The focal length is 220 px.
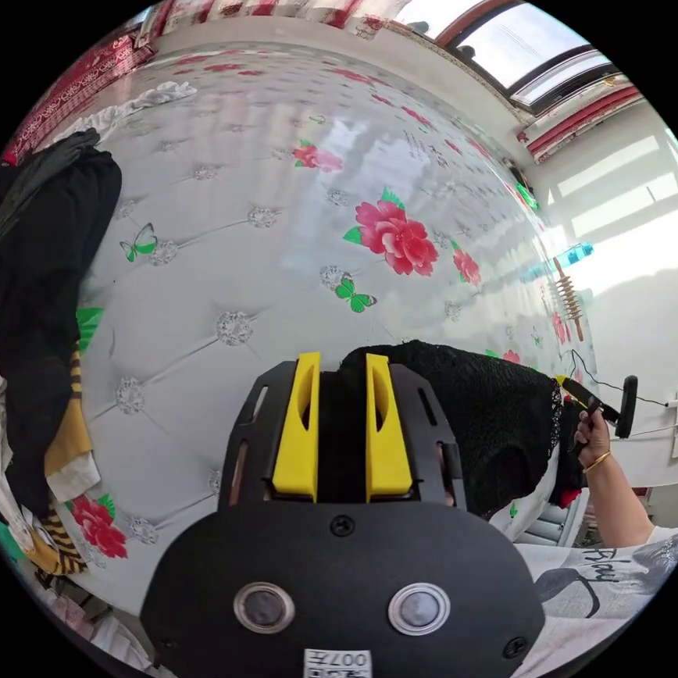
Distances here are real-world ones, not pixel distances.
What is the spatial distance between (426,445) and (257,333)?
0.169 m

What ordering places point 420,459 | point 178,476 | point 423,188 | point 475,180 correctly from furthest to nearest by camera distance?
point 475,180 > point 423,188 > point 178,476 > point 420,459

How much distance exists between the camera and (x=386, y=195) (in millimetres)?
311

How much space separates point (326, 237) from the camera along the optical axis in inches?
9.70

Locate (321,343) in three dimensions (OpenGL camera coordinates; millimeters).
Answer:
(-17, -4, -213)

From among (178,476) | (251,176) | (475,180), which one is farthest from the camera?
(475,180)

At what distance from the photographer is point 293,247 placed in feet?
0.747

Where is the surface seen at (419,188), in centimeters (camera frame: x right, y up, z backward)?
(15.2, 29.7, -35.8)

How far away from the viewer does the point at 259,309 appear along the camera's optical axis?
0.199 metres

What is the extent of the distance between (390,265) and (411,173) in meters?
0.278

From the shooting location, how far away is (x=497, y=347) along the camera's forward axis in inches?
12.93

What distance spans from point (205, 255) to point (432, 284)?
0.943ft

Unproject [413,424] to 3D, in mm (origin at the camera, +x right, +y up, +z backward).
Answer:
(29, -32, -77)

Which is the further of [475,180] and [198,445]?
[475,180]

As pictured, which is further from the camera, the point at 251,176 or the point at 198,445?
the point at 251,176

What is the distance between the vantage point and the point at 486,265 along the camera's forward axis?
37.8 cm

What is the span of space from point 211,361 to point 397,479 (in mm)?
174

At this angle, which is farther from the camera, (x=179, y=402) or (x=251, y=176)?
(x=251, y=176)

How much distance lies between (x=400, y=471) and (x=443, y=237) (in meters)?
0.391

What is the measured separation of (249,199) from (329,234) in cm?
10.7

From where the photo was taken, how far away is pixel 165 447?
13.8 cm

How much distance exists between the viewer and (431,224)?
337mm

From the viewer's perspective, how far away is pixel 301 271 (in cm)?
22.4
